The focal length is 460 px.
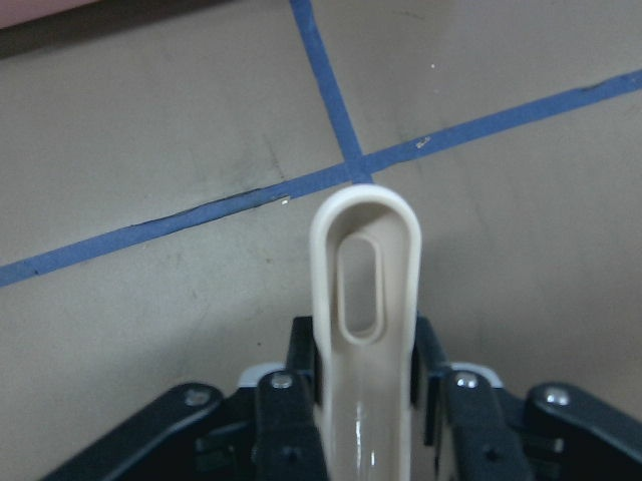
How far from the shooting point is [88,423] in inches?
8.61

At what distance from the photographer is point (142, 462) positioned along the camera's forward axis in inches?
3.34

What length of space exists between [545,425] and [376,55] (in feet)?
0.628

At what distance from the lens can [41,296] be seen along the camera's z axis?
22.7 centimetres

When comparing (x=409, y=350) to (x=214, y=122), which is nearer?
(x=409, y=350)

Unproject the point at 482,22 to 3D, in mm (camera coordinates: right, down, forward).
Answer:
(80, -111, 237)

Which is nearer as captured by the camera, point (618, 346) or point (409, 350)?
point (409, 350)

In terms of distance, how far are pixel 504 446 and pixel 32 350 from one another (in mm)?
225

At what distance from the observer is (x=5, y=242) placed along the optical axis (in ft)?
0.757

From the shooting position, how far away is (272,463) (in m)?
0.081

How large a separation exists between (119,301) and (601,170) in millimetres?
244

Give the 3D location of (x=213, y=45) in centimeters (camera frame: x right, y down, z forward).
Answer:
(-5.8, -10.1, 24.1)

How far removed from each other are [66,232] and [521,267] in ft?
0.733

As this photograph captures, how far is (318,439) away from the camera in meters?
0.086

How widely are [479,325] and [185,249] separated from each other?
0.481ft

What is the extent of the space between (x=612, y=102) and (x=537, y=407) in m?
0.194

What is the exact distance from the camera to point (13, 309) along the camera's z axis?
0.743ft

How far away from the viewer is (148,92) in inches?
9.41

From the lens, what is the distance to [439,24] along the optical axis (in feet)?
0.779

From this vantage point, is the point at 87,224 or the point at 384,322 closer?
the point at 384,322

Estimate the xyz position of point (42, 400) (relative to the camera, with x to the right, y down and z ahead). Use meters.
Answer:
(-0.135, 0.077, 0.221)
